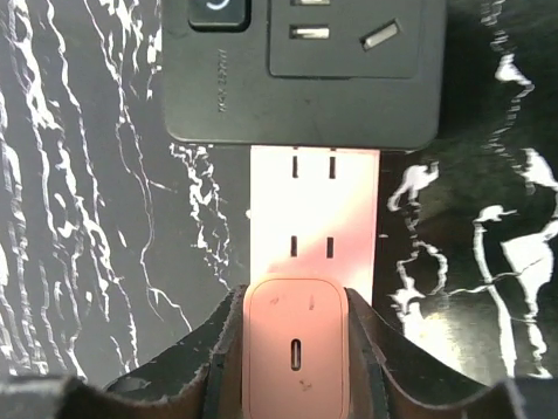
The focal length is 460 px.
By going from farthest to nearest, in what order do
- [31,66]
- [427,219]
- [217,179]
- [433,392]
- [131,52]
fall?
[31,66] → [131,52] → [217,179] → [427,219] → [433,392]

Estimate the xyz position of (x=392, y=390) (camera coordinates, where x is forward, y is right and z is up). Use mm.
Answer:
(70, 18, -29)

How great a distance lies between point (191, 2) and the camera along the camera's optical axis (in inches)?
4.58

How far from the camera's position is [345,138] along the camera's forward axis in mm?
117

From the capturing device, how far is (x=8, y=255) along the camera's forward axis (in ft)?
1.220

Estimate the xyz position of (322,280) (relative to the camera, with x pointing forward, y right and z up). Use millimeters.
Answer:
(124, 12, -19)

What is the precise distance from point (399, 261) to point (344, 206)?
0.038 m

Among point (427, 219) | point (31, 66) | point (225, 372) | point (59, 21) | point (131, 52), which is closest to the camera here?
point (225, 372)

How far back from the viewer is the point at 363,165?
6.05 inches

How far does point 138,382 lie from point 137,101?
0.696ft

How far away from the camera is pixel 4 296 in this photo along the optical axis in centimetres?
38.4

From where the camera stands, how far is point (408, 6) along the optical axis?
0.109m

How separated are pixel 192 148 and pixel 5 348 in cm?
28.9

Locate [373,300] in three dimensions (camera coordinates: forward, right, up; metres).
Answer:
(0.185, 0.039, -0.037)

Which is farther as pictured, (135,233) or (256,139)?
(135,233)

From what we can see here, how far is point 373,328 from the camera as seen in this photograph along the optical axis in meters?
0.104

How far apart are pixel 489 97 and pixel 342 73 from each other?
6.9cm

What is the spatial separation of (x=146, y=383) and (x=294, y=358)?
2.13 inches

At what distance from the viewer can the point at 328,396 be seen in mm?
120

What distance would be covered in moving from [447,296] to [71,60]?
0.260 m

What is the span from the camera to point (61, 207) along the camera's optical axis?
12.52 inches

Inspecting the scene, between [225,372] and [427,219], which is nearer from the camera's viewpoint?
[225,372]

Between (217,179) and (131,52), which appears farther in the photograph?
(131,52)
